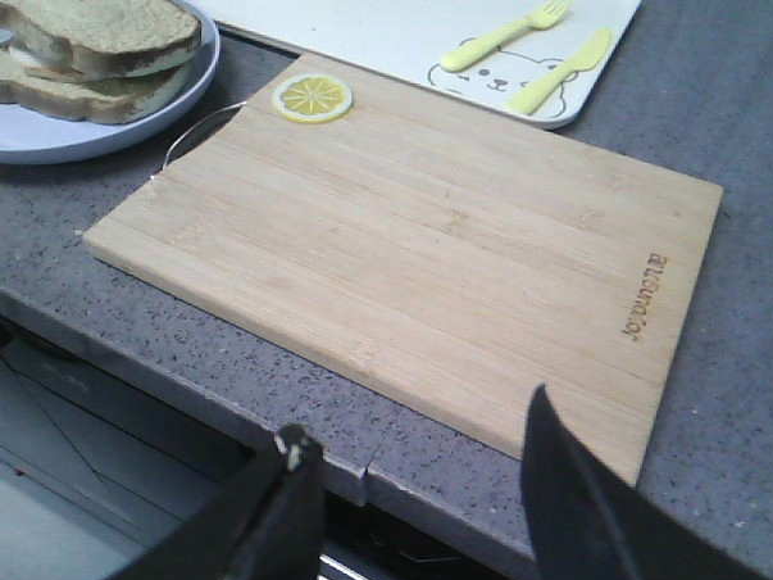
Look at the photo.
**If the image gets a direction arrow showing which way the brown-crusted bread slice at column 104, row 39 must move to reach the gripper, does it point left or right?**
right

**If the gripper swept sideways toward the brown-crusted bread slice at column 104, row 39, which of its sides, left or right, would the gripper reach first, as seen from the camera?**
right

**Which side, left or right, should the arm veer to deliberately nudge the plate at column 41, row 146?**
left

